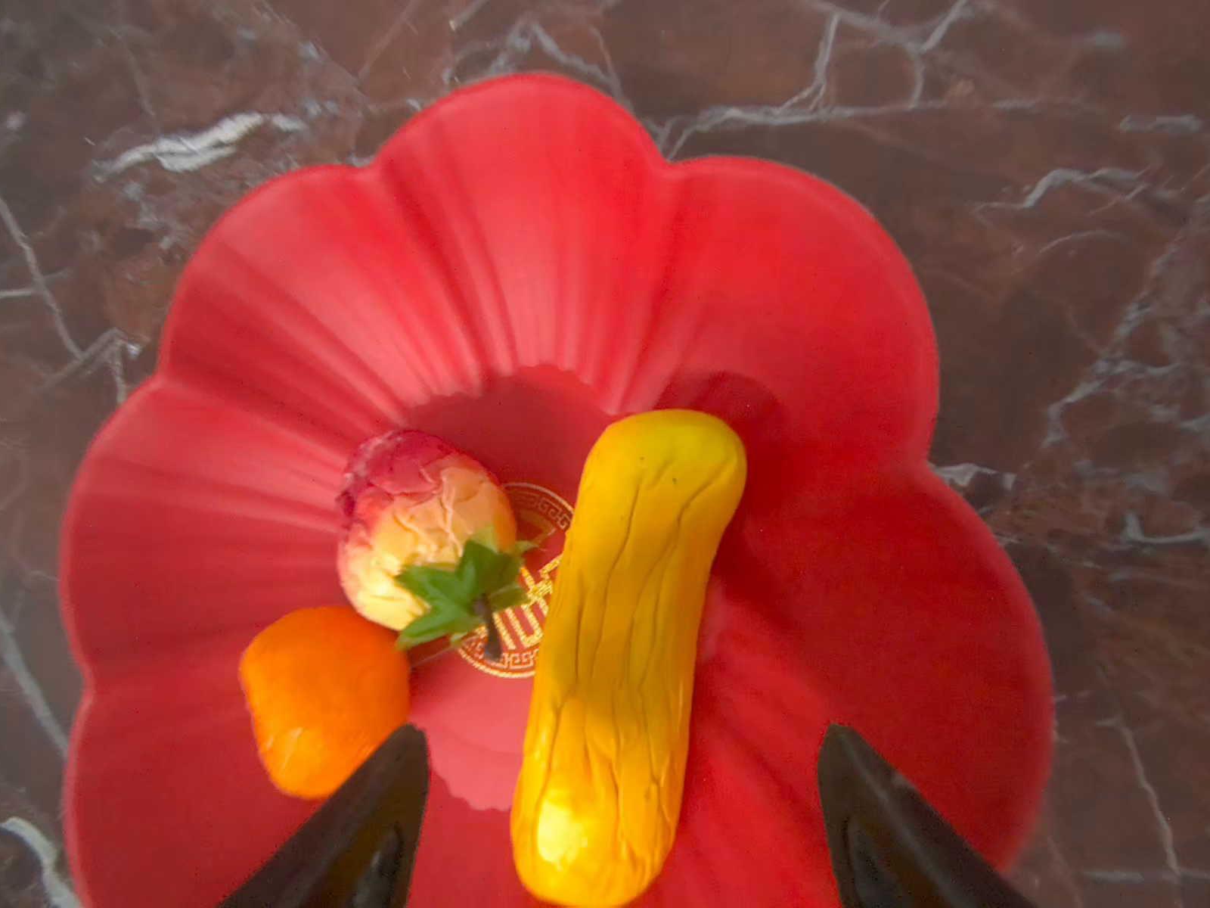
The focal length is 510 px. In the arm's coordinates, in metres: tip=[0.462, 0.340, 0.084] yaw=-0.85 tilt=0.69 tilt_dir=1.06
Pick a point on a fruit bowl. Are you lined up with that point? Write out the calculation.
Fruit bowl: at (523, 235)
Spot straight below the gripper: (643, 706)
Gap right in the image ≈ -0.038 m
Gap up in the image ≈ 0.125 m
Image right, in the arm's axes = (cos(yaw), sin(yaw)) = (cos(-0.85), sin(-0.85)) = (0.660, -0.751)
Image up, in the arm's axes = (-sin(yaw), cos(yaw)) = (0.751, 0.660)
Move = gap right × image right + gap up × image up = -0.038 × (0.660, -0.751) + 0.125 × (0.751, 0.660) = (0.069, 0.111) m
Target = tip + move = (0.462, 0.340) + (0.069, 0.111) = (0.531, 0.451) m
Distance to move = √(0.069² + 0.111²) = 0.131 m
Lined up (within 0.02 m)? 0.131 ≥ 0.02, so no
